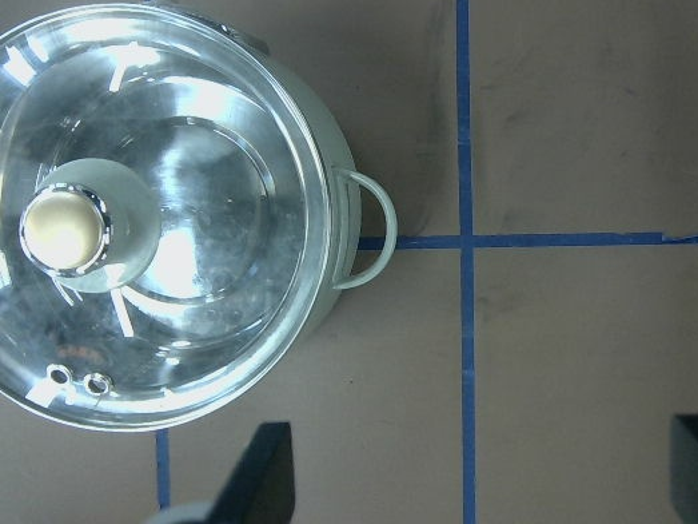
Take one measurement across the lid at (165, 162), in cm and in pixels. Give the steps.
Actual size ~ 23.8 cm
Endpoints: (165, 10), (165, 425)
Apparent size = 425 - 10 = 415 px
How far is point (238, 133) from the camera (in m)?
0.431
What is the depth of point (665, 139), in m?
0.480
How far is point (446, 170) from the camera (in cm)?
48.1
